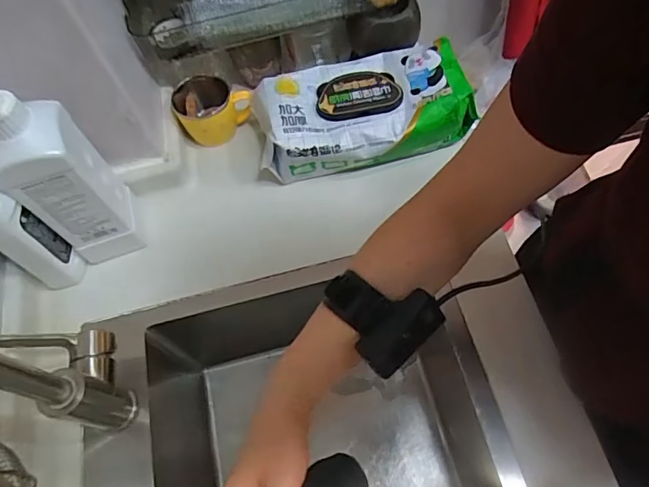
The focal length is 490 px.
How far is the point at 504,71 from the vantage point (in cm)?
85.4

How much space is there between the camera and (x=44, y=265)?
1.901 feet

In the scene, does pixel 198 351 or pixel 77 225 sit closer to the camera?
pixel 77 225

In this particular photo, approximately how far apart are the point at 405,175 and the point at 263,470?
455 mm

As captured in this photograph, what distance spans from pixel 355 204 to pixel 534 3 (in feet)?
1.310

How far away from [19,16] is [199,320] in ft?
1.185

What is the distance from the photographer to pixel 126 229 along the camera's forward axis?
60.9 centimetres

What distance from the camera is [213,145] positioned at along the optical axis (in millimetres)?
728

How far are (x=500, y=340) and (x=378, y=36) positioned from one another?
450mm

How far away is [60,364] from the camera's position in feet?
1.972

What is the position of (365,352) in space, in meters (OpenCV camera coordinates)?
(0.031, 0.081, 0.365)

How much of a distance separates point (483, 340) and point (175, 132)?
0.496 meters

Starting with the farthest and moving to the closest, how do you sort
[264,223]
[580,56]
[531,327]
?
[264,223] → [531,327] → [580,56]

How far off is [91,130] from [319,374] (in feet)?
1.401

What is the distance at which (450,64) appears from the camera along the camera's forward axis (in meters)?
0.612

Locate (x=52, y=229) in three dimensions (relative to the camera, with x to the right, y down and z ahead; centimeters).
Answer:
(-30.4, -1.5, 56.6)

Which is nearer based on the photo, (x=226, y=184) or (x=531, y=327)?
(x=531, y=327)

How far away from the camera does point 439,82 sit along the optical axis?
23.97 inches

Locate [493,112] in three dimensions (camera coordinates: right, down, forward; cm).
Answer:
(12.3, -9.6, 35.1)

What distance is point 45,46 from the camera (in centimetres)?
49.9

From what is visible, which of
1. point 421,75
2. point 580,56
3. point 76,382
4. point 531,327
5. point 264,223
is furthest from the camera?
point 264,223

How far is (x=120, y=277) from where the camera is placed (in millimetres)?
650
